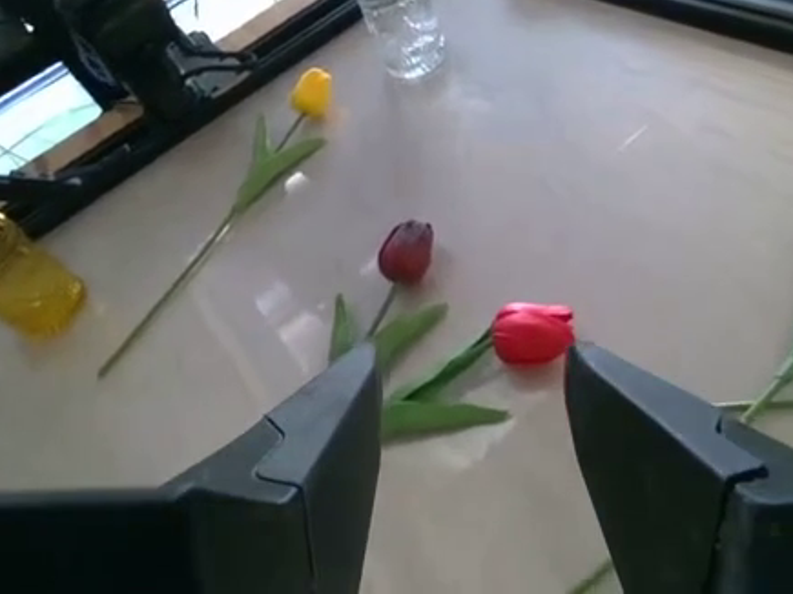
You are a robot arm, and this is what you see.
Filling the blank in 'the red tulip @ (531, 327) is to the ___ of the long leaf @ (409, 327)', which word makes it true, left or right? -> Right
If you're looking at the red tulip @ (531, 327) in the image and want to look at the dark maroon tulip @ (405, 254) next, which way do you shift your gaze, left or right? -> Left
